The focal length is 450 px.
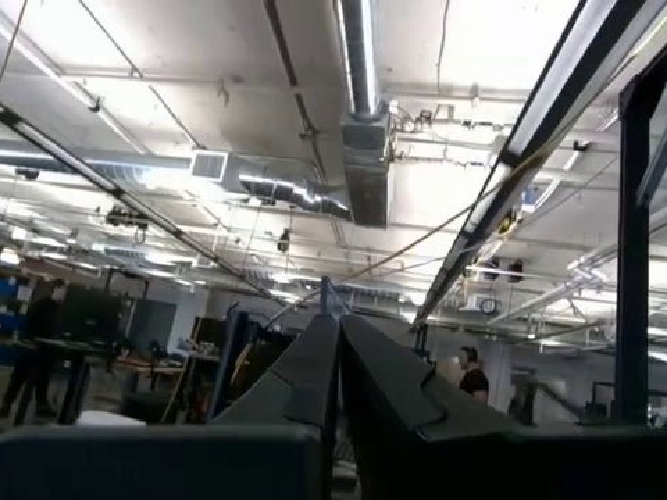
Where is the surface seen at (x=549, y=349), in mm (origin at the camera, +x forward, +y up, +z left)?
(5414, -1160, -2502)

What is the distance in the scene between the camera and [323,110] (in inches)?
131.87

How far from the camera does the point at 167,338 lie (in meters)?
5.13

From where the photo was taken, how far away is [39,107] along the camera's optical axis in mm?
3893

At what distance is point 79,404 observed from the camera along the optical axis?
162.31 inches

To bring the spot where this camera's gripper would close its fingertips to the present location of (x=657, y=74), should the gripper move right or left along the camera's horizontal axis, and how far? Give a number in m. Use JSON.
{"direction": "right", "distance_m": 0.564}

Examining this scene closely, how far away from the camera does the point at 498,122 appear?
3.09 m

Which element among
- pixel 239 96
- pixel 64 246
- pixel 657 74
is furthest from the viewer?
pixel 64 246

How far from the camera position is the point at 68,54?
10.434ft

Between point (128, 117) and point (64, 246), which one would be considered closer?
point (128, 117)

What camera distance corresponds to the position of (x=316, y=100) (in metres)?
3.26

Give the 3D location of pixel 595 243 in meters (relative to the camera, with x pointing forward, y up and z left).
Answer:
(4.638, 0.060, -2.578)

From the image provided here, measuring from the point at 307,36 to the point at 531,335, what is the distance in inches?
170.16

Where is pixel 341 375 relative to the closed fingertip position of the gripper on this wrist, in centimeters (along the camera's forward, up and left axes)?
(-1.7, -0.6, 0.0)

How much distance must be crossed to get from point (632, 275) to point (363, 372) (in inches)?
34.26

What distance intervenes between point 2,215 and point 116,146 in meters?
1.88

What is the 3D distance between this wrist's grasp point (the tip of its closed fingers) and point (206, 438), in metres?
0.08

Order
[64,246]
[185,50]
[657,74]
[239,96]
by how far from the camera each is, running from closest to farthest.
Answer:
[657,74]
[185,50]
[239,96]
[64,246]

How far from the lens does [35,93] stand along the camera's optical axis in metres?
3.70

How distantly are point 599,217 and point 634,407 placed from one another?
3.91 meters

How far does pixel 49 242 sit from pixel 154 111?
2.61 metres

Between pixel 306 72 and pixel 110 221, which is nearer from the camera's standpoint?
pixel 306 72

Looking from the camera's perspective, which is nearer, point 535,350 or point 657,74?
point 657,74

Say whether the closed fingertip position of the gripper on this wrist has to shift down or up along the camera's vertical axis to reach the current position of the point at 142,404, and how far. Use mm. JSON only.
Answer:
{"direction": "down", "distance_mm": 1416}

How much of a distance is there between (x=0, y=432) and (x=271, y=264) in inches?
125.63

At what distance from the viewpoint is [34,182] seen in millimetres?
4914

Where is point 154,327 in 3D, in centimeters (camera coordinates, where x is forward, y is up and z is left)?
(512.9, -90.8, 210.4)
